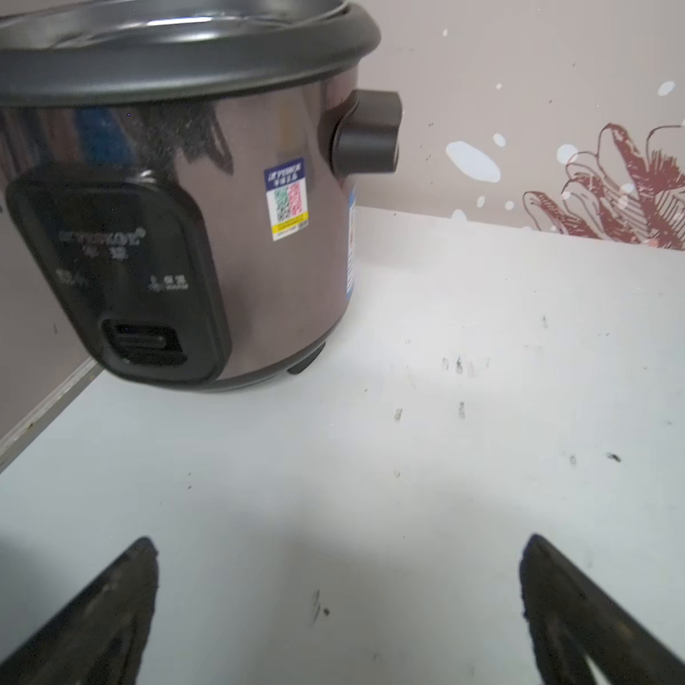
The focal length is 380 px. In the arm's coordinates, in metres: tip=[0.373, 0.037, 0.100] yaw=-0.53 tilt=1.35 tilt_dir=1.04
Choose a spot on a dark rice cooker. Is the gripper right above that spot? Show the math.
Dark rice cooker: at (158, 208)
Spot straight below the gripper: (334, 652)
Gap right in the picture: about -0.062 m
Gap up in the picture: about 0.089 m
Picture right, in the arm's axes = (cos(yaw), sin(yaw)) = (cos(-0.53), sin(-0.53)) = (0.863, -0.506)
Picture up, in the arm's axes = (-sin(yaw), cos(yaw)) = (0.506, 0.863)
Move = gap right * picture right + gap up * picture up = -0.062 * (0.863, -0.506) + 0.089 * (0.506, 0.863) = (-0.008, 0.108) m
Goal = tip + move = (0.373, 0.037) + (-0.008, 0.108) = (0.365, 0.145) m
Length of the move = sqrt((-0.008)^2 + 0.108^2) = 0.108 m
Lined up (within 0.02 m)? 0.108 >= 0.02, so no
